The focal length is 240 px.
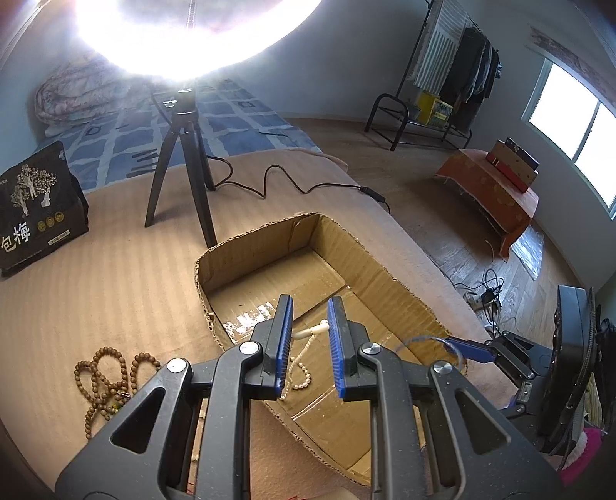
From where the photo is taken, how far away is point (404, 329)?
9.70 inches

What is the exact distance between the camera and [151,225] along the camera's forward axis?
0.292 metres

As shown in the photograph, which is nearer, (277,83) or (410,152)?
(277,83)

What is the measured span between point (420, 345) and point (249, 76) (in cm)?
162.2

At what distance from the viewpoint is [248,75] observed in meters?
1.209

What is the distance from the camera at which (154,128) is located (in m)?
0.523

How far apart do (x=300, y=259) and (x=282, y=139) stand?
0.406 m

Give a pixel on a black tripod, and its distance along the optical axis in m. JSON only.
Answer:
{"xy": [195, 171], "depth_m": 0.244}

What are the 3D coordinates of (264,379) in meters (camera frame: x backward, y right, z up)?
(-0.067, -0.015, -0.045)

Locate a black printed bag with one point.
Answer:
(37,207)

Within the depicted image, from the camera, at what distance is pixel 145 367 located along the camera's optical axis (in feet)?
0.564

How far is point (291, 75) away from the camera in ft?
4.400

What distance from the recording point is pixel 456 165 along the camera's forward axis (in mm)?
1270

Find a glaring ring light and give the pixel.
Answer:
(184,34)

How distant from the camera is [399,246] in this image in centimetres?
38.8

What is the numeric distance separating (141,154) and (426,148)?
225.2 cm

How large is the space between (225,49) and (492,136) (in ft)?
10.119

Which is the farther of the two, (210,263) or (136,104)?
(136,104)

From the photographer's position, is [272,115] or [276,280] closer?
[276,280]

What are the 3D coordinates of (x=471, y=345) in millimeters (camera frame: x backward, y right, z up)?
(-174, 157, -99)
